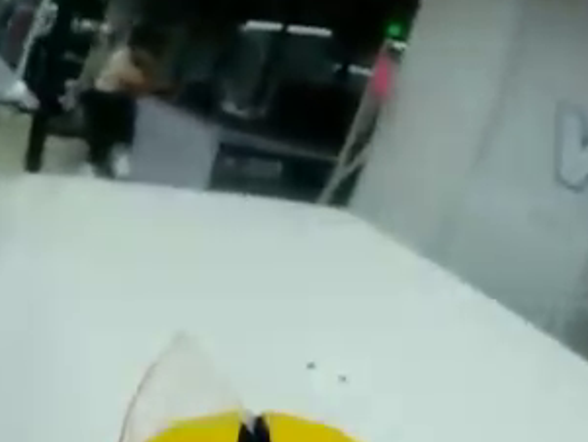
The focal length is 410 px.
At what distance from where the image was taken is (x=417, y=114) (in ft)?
8.191

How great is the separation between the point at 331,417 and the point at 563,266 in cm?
227.5

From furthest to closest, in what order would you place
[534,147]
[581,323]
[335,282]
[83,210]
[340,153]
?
[340,153]
[534,147]
[581,323]
[335,282]
[83,210]

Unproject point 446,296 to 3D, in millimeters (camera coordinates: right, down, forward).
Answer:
(287, 138, 736)

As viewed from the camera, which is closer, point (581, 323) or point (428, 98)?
point (581, 323)

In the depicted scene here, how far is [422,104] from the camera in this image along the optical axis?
8.103 feet

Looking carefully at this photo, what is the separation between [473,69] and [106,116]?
2.447 meters

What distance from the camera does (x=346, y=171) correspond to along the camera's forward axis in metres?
2.688

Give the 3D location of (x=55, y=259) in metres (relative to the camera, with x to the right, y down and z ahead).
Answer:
(-0.241, 0.039, 0.373)

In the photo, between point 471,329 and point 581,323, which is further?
point 581,323

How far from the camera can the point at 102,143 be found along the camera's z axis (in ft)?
8.807

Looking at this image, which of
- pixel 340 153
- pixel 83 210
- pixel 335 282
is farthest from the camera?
pixel 340 153

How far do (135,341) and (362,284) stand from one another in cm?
40.2

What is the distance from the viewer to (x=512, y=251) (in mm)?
2205

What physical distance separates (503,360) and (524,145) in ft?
6.809

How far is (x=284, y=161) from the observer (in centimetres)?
240.0

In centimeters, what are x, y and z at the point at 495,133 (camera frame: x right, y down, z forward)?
(124.3, -52.2, 230.7)

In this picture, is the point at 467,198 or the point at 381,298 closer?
the point at 381,298

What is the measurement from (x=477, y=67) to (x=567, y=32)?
69.7 centimetres

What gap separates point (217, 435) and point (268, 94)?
3600 mm

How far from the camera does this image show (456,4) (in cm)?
230.5

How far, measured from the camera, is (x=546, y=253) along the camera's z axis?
208.3cm

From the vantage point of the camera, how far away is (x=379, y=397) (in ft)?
1.202
